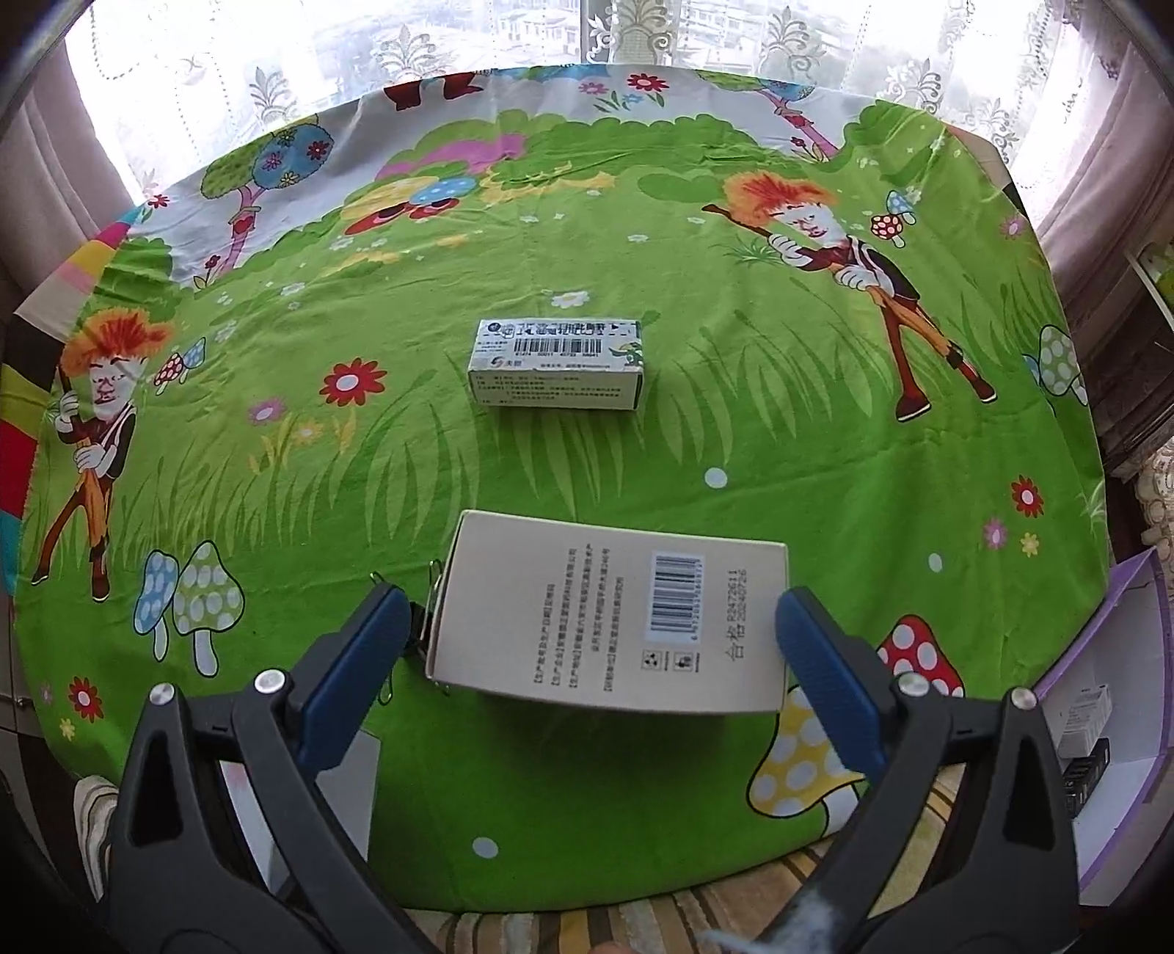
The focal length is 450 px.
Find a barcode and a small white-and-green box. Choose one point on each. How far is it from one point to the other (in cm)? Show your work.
Barcode: at (675, 599), depth ≈ 11.6 cm
Small white-and-green box: at (558, 363), depth ≈ 18.4 cm
Gap in the image plane ≈ 8.5 cm
Depth gap = 18.4 - 11.6 = 6.8 cm
Total distance = √(gap in the image plane² + depth gap²) = √(8.5² + 6.8²) = 10.9 cm
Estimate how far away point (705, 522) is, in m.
0.180
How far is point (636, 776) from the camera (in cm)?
13.3
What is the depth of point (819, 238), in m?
0.283
